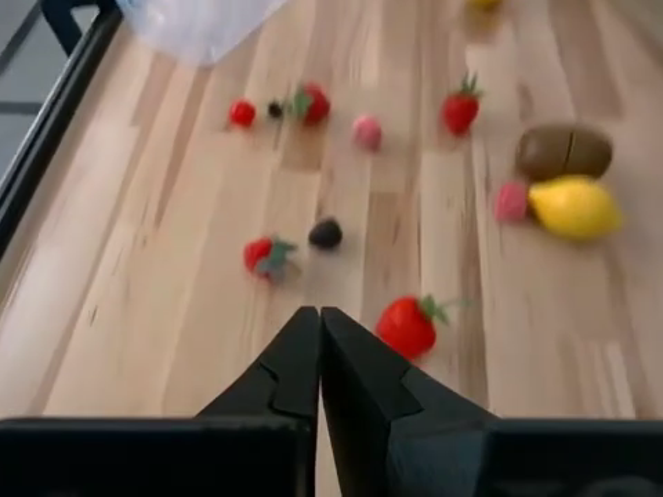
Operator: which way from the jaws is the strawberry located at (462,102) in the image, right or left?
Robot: right
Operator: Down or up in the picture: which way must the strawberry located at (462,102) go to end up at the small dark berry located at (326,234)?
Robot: down
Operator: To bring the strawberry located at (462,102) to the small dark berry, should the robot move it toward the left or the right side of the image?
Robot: left
